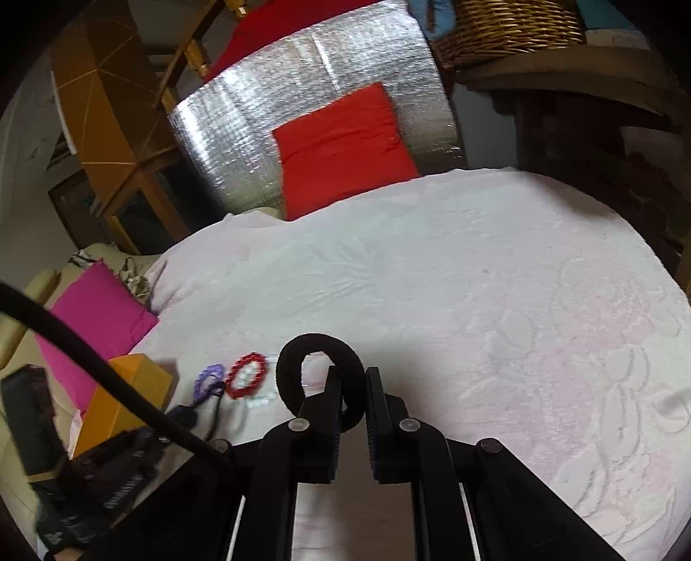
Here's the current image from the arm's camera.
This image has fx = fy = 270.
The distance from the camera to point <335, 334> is two hundred seventy-four millimetres.
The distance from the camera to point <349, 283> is three hundred thirty millimetres.
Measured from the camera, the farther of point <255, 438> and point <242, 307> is point <242, 307>.
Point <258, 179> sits nine hundred nineteen millimetres from the camera.
